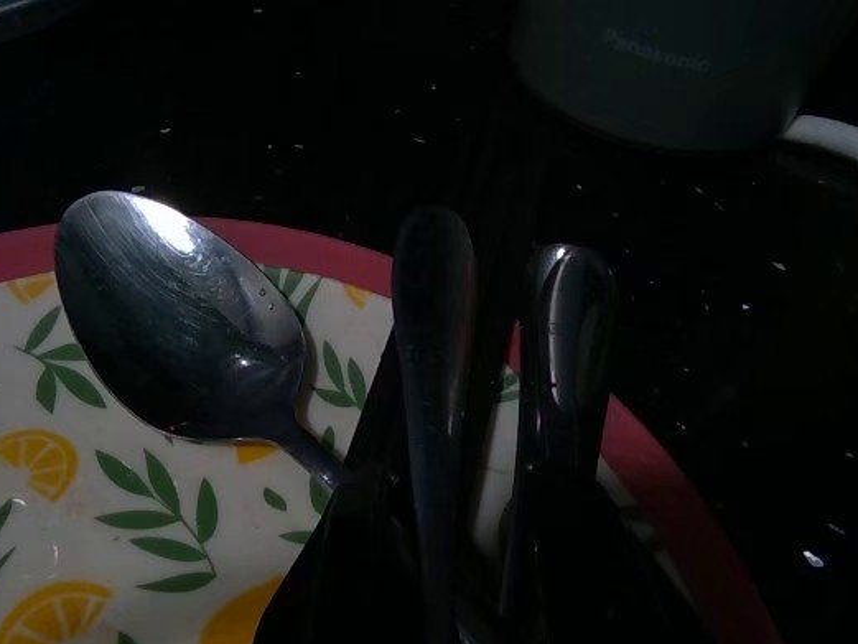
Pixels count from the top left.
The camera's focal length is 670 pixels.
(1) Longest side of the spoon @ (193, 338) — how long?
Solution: 2.9 inches
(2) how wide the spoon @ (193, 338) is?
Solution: 1.5 inches
